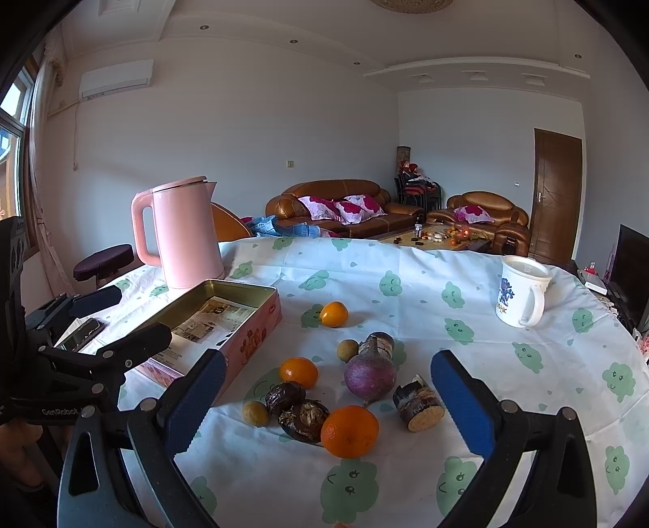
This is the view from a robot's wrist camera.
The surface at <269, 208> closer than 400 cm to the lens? yes
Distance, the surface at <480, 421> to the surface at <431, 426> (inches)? 6.3 in
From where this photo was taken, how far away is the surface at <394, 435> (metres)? 0.189 m
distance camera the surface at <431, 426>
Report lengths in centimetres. 18.7 cm
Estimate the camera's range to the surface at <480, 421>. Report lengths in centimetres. 6.1 cm
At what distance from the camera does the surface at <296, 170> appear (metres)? 2.971 m
